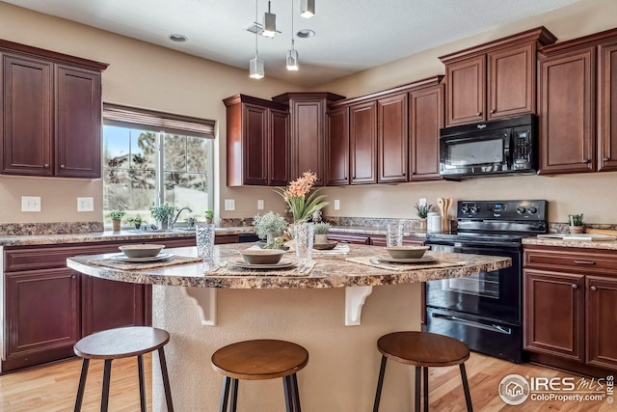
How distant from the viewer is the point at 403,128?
398 cm

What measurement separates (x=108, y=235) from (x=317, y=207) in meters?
1.90

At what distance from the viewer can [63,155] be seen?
10.4 feet

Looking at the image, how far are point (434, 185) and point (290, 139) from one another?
170cm

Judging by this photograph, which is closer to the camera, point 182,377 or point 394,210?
point 182,377

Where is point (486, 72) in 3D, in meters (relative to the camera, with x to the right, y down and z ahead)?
(1.47, -1.10, 3.33)

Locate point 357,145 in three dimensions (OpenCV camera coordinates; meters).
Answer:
(0.53, -0.67, 4.42)

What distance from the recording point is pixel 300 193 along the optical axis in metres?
2.01

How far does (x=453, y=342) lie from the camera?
1.62 m

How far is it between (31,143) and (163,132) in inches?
50.6

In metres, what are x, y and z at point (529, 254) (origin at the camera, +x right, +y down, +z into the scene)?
(1.58, 0.35, 2.88)

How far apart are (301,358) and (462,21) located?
328 cm

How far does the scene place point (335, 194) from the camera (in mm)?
5039

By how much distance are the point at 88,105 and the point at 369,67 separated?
9.61 ft

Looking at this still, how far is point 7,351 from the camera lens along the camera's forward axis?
2.70m

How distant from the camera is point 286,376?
1.41 m

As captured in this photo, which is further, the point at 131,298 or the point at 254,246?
the point at 131,298

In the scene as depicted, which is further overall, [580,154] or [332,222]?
[332,222]

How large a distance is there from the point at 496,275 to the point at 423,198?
1290 millimetres

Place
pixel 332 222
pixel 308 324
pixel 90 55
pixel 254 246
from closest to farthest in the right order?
pixel 308 324, pixel 254 246, pixel 90 55, pixel 332 222

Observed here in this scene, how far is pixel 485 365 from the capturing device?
289 centimetres

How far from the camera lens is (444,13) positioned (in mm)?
3332

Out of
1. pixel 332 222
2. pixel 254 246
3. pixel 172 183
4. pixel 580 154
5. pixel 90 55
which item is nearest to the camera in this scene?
pixel 254 246
